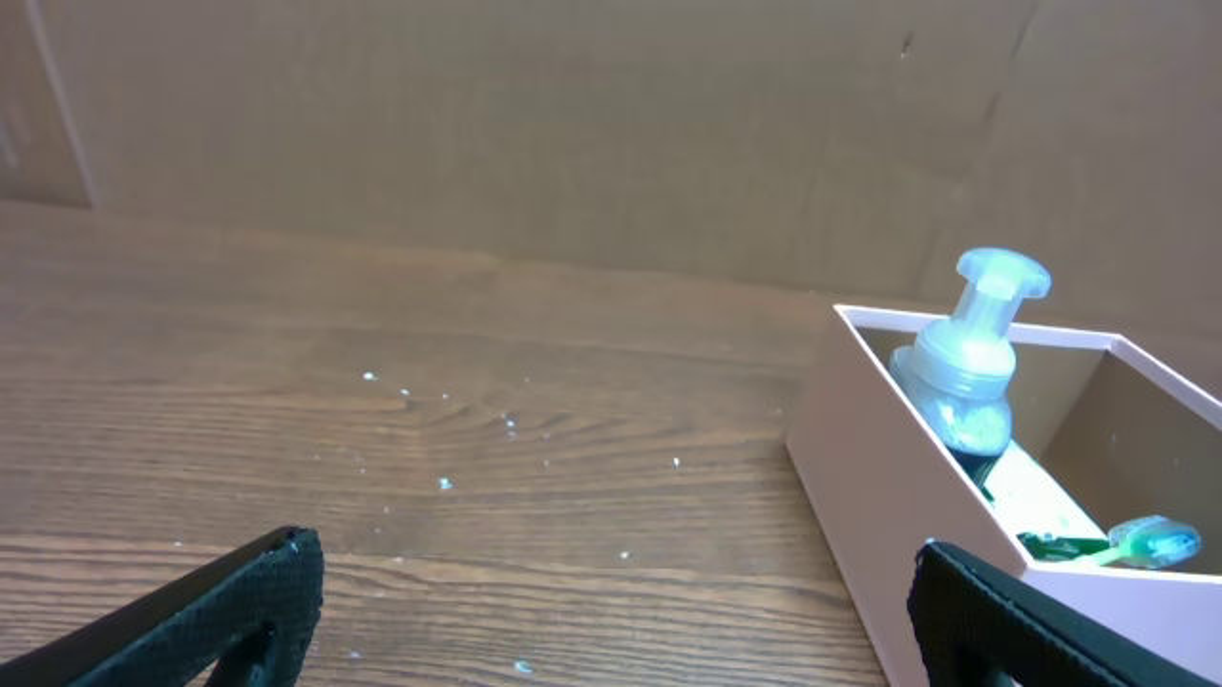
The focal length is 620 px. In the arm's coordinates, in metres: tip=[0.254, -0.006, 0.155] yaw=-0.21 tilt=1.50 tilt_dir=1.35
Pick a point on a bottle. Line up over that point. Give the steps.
Bottle: at (970, 363)
Going straight down, the gripper lands: below the picture
Gap right in the picture ~ 0.165 m
Gap up in the picture ~ 0.166 m
Picture right, in the arm's axes = (cos(yaw), sin(yaw)) = (cos(-0.21), sin(-0.21)) = (0.978, -0.208)
Picture up, in the arm's axes = (-sin(yaw), cos(yaw)) = (0.208, 0.978)
Move = gap right * picture right + gap up * picture up = 0.165 * (0.978, -0.208) + 0.166 * (0.208, 0.978) = (0.196, 0.128) m
Goal = tip + move = (0.254, -0.006) + (0.196, 0.128) = (0.450, 0.122) m
Length of the move = sqrt(0.196**2 + 0.128**2) = 0.234 m
Lined up before the move (within 0.02 m)? 0.234 >= 0.02, so no
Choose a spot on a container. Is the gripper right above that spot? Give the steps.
Container: at (862, 476)
Going straight down, the gripper lands: below the picture
Gap right in the picture ~ 0.140 m
Gap up in the picture ~ 0.166 m
Picture right, in the arm's axes = (cos(yaw), sin(yaw)) = (cos(-0.21), sin(-0.21)) = (0.978, -0.208)
Picture up, in the arm's axes = (-sin(yaw), cos(yaw)) = (0.208, 0.978)
Move = gap right * picture right + gap up * picture up = 0.140 * (0.978, -0.208) + 0.166 * (0.208, 0.978) = (0.171, 0.133) m
Goal = tip + move = (0.254, -0.006) + (0.171, 0.133) = (0.425, 0.127) m
Length of the move = sqrt(0.171**2 + 0.133**2) = 0.217 m
Lined up (within 0.02 m)? 0.217 >= 0.02, so no
